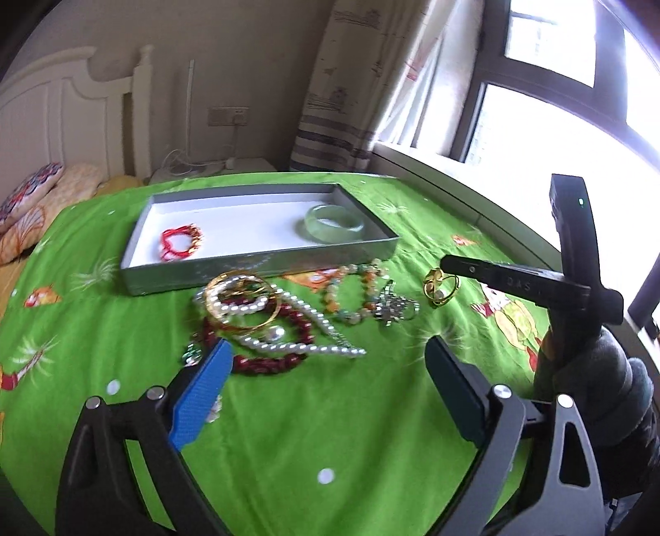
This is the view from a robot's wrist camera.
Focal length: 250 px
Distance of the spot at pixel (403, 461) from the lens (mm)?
129 millimeters.
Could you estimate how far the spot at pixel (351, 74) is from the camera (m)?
0.697 meters.
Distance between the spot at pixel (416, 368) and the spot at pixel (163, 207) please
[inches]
14.4 inches.
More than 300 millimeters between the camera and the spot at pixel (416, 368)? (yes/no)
No.
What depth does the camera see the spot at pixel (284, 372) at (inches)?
6.7 inches.
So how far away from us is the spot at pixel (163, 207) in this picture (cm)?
29.6 centimeters.
